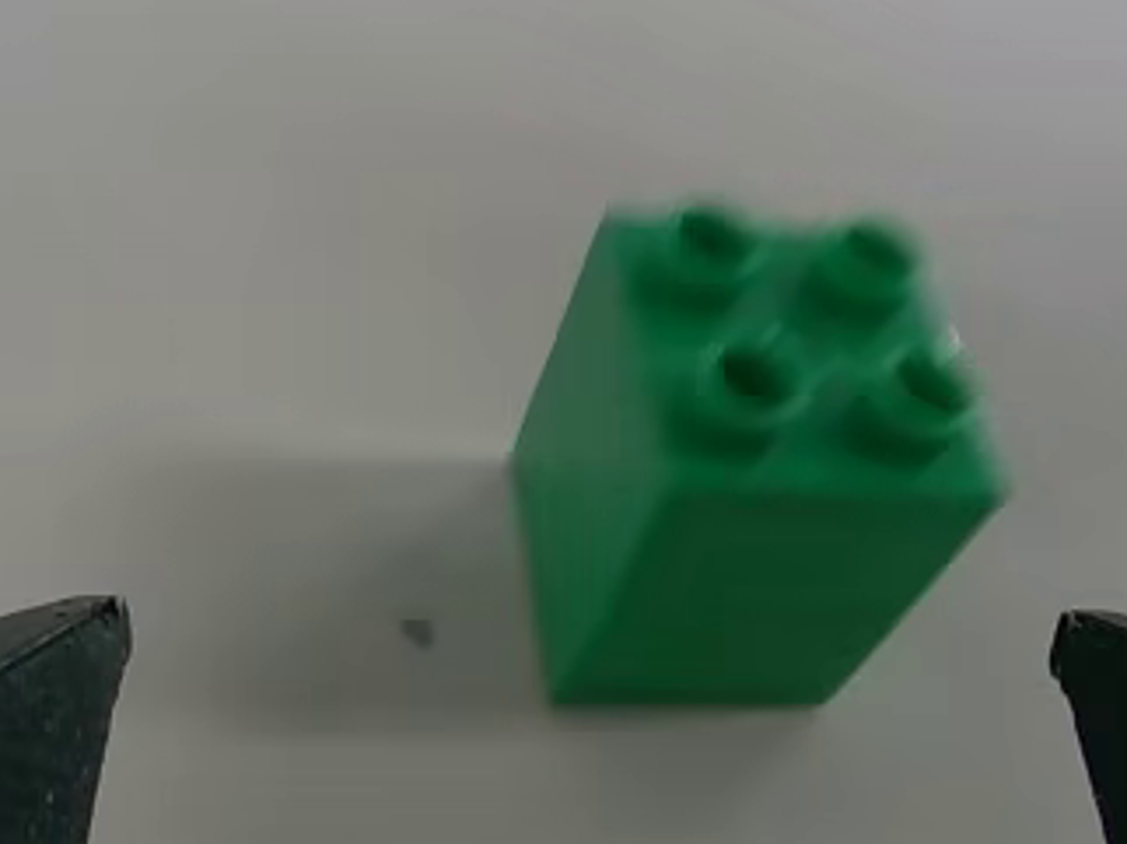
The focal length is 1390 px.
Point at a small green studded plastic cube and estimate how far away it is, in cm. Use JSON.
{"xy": [754, 457], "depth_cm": 11.9}
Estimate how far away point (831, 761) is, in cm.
14.2
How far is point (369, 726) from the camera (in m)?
0.136
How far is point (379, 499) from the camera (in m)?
0.154
